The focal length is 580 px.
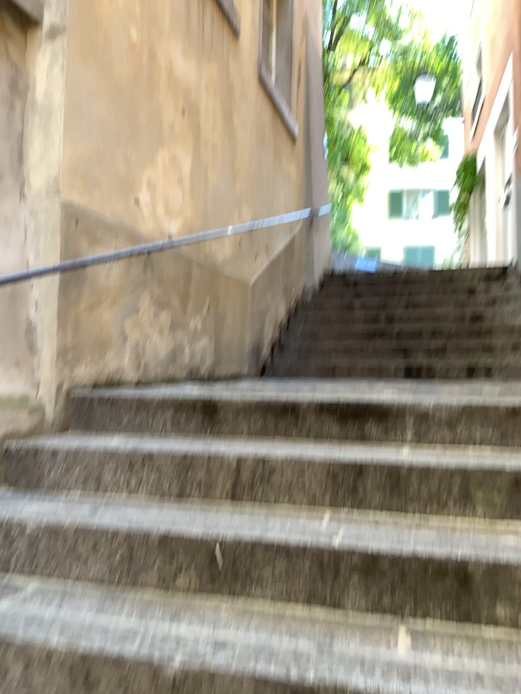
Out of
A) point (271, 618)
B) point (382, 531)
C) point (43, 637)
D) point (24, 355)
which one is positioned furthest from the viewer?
point (24, 355)

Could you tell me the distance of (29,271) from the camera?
2178mm

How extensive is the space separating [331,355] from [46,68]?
10.5 ft

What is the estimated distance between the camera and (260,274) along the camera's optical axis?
4852 mm

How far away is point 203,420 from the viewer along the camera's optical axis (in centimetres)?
211

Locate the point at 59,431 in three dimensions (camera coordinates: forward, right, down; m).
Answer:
(2.19, -0.76, 0.33)

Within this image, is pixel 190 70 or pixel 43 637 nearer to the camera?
pixel 43 637

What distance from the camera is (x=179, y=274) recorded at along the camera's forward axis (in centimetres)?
330

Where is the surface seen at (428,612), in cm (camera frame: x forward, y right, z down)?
(133, 38, 61)

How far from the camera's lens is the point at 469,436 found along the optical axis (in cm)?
188

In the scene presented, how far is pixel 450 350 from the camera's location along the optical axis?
4.74 metres

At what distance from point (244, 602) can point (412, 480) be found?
573 millimetres

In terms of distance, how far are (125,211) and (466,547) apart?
2057 millimetres

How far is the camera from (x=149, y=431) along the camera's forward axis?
84.1 inches

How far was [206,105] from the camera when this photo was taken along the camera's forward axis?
3750mm

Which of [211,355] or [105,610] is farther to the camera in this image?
[211,355]

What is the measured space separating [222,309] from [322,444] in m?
2.30

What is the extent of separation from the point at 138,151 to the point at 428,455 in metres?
2.05

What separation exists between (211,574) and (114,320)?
143 cm

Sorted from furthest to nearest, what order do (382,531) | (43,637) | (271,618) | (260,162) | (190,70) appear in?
(260,162), (190,70), (382,531), (271,618), (43,637)

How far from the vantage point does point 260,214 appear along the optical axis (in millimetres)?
4875

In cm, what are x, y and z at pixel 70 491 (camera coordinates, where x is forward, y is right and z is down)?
(189, -62, 48)
